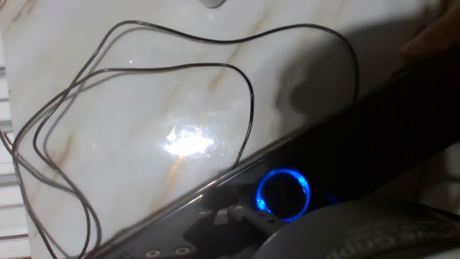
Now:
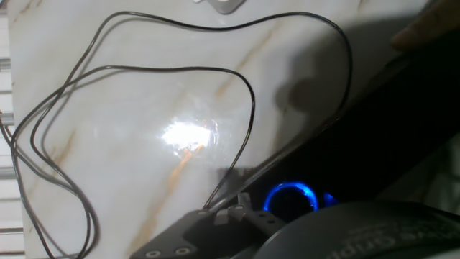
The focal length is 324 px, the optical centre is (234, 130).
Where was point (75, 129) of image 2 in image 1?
[73, 132]
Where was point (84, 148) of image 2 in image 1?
[83, 150]
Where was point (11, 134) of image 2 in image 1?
[11, 142]
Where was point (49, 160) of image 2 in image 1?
[51, 163]
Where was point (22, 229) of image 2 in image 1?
[27, 235]
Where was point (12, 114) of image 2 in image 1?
[10, 122]
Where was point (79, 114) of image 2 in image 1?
[76, 117]
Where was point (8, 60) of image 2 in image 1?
[3, 69]
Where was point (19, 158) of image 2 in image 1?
[20, 165]
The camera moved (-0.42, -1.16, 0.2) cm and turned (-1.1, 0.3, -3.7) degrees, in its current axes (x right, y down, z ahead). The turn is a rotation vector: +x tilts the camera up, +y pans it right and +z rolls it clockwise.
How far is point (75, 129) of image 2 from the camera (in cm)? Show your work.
Match in image 1: (73, 132)
Lens distortion: small
With the camera's turn undone = (73, 132) rotated by (1.1, -0.3, 3.7) degrees = (71, 115)
Parallax in y = 115 - 129 = -14 px
Pixels from centre = 115 - 130 = -15 px
Depth = (focal length · move down - pixels from centre · move ahead) / parallax = (324 · (-1.16) - (-15) · 0.2) / (-14) = (-375.84 - (-3)) / (-14) = -372.84 / (-14) = 26.6 cm
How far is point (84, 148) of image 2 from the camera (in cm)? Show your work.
Match in image 1: (83, 150)
Lens distortion: small
With the camera's turn undone = (83, 150) rotated by (1.1, -0.3, 3.7) degrees = (80, 134)
Parallax in y = 134 - 148 = -14 px
Pixels from centre = 134 - 130 = 4 px
Depth = (focal length · move down - pixels from centre · move ahead) / parallax = (324 · (-1.16) - 4 · 0.2) / (-14) = (-375.84 - 0.8) / (-14) = -376.64 / (-14) = 26.9 cm
